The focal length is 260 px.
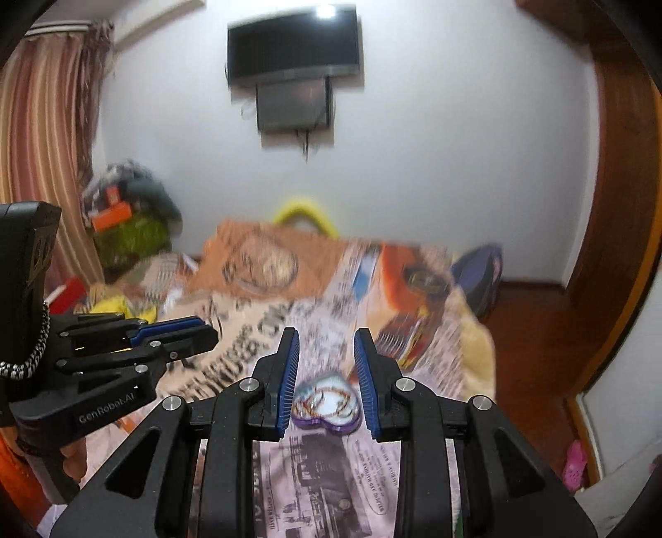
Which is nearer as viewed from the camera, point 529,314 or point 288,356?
point 288,356

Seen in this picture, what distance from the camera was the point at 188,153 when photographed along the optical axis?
137.4cm

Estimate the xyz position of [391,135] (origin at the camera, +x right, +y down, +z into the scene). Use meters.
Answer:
(0.366, -0.738, 1.190)

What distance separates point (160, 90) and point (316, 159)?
1260mm

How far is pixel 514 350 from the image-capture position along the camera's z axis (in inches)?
41.66

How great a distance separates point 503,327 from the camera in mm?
1216

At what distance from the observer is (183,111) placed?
48.24 inches

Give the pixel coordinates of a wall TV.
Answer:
[294,46]

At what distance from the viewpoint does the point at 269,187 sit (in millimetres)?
1443

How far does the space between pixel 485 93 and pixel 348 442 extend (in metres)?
1.648

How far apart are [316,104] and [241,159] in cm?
56.0

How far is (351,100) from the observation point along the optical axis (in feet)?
3.684

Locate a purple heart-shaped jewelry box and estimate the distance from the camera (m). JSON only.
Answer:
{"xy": [327, 408], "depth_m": 0.320}

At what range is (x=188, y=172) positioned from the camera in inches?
56.76

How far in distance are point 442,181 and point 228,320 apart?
4.318 feet

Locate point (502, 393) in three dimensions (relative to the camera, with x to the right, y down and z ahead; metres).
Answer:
(0.819, 0.546, 0.862)

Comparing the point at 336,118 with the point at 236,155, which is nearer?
the point at 336,118

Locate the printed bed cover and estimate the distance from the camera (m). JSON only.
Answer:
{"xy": [318, 335], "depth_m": 0.448}

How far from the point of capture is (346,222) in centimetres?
147.9

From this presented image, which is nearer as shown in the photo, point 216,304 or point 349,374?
point 349,374
